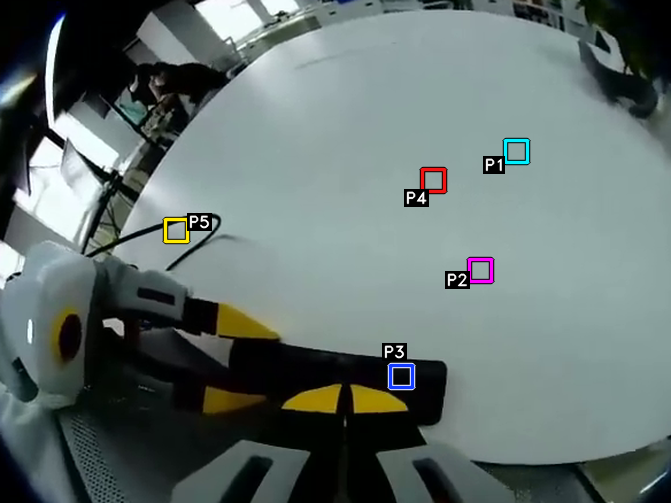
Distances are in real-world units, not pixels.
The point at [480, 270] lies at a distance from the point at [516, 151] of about 12 cm.
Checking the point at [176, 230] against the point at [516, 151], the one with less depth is the point at [516, 151].
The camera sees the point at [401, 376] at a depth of 11 cm.
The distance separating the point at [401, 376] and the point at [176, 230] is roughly 36 cm.
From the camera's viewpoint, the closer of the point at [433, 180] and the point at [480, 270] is the point at [480, 270].
